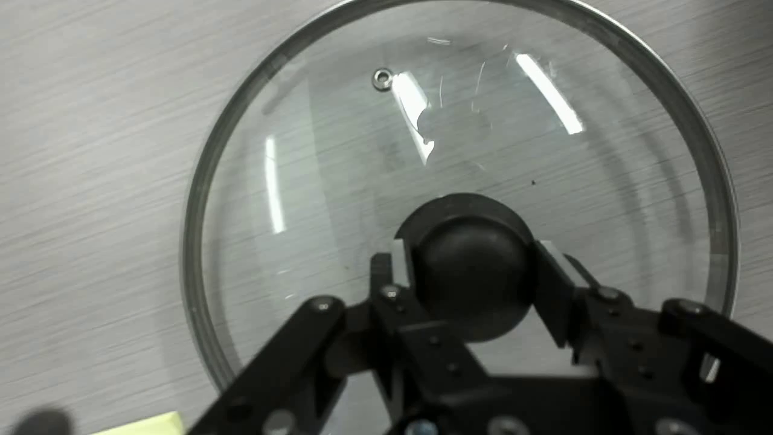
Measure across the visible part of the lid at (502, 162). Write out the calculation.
Actual span ≈ 24.2 cm
Opposite edges: (187, 209), (710, 132)
Span in the image = √((710 − 187)² + (209 − 132)²) = 529 px
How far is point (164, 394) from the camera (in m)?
0.26
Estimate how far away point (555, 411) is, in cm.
8.7
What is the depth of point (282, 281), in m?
0.25
